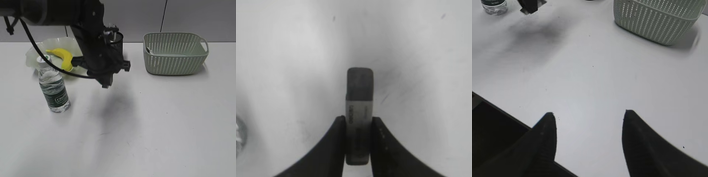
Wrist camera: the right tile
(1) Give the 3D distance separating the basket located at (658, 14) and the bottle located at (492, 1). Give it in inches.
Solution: ~15.4 in
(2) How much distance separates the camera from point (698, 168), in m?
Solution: Roughly 0.067 m from the viewpoint.
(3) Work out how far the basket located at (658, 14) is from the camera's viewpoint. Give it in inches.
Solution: 17.2 in from the camera.
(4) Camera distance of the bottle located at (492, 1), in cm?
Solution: Close to 49.7 cm.
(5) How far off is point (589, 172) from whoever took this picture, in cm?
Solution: The camera is 31.6 cm from point (589, 172).
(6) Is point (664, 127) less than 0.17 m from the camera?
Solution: No.
